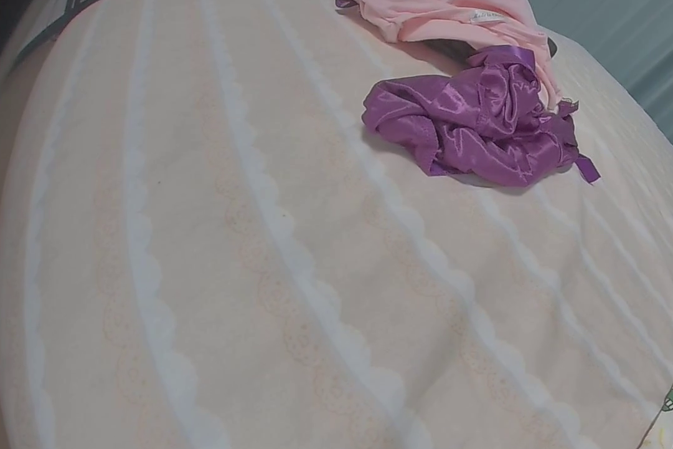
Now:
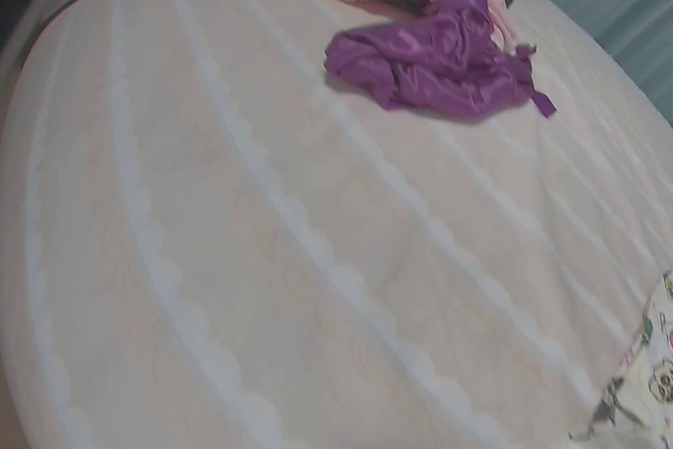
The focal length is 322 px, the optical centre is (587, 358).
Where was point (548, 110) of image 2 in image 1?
[592, 176]
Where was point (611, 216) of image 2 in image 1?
[651, 292]
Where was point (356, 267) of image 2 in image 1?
[393, 368]
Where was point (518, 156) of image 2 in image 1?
[562, 229]
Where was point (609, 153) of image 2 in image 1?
[647, 220]
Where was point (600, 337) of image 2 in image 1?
[642, 433]
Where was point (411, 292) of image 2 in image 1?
[452, 397]
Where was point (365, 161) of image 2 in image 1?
[404, 235]
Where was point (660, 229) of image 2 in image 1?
out of view
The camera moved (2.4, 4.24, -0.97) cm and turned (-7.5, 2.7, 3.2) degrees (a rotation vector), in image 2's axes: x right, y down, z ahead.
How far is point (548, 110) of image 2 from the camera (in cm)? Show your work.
Match in image 1: (592, 176)
Lens distortion: too large to triangulate
Depth by eye ≈ 35.6 cm
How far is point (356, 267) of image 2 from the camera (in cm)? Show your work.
Match in image 1: (393, 368)
Lens distortion: too large to triangulate
Depth by eye ≈ 15.3 cm
